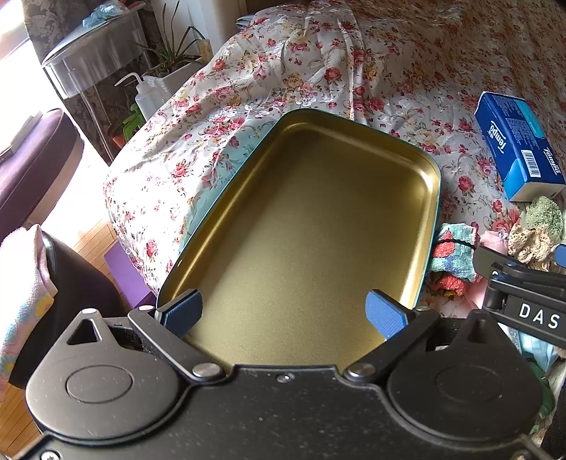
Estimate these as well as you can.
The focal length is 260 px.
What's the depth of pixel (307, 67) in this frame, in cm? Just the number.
33.4
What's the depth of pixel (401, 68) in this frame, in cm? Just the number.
31.9
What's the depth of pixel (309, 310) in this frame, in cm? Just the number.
22.7
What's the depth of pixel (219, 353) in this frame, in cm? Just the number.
21.4
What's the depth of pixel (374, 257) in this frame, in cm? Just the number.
24.4
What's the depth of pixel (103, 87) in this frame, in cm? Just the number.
68.3
